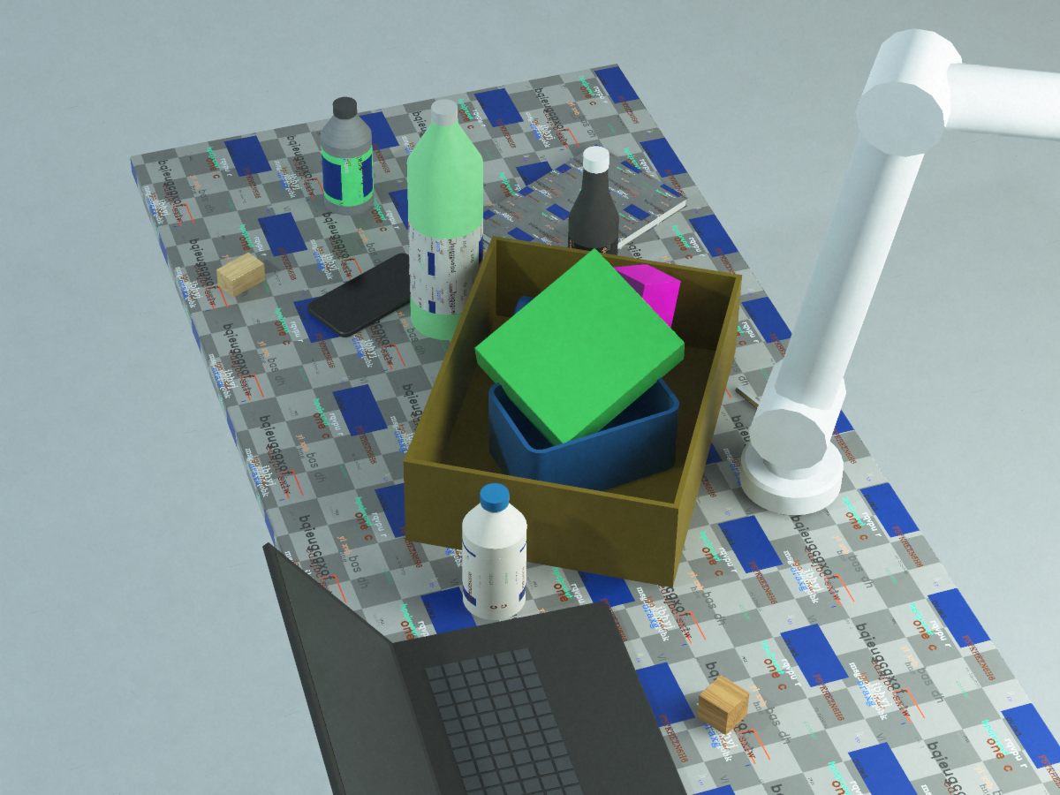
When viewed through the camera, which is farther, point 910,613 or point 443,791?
point 910,613

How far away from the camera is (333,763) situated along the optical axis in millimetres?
2302

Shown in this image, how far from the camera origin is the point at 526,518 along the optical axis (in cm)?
271.8

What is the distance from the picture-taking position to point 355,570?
274.9 cm

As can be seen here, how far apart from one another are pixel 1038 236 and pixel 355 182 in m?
1.667

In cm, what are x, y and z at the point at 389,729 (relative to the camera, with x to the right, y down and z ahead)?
(-13.8, 32.7, 248.8)

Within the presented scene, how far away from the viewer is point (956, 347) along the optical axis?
13.777ft

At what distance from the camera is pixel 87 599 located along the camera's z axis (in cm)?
375.0

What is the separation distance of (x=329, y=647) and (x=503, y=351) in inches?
18.89

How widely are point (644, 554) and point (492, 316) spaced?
458 millimetres

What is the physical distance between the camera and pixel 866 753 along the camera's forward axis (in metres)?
2.566

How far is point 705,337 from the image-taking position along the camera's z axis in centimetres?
301.3

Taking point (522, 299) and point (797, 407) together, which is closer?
point (797, 407)

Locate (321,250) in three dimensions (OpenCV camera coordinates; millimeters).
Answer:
(-262, -184, 3160)

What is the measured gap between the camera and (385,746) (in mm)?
2447

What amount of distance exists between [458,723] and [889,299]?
1.913m

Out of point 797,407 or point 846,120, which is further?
point 846,120
